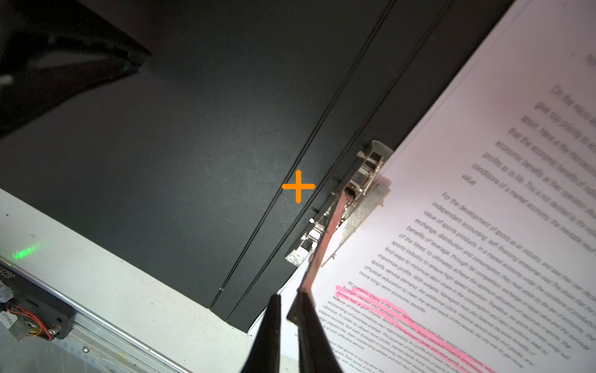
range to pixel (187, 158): 13.9 centimeters
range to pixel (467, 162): 11.0 centimeters
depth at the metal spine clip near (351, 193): 12.7 centimeters
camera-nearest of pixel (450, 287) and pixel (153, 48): Pixel (153, 48)
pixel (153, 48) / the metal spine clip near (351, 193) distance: 13.5 centimeters
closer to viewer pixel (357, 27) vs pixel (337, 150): Pixel (357, 27)
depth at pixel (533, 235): 11.9 centimeters
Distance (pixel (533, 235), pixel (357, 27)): 14.6 centimeters
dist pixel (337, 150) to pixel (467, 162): 6.7 centimeters
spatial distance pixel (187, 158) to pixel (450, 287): 19.7 centimeters
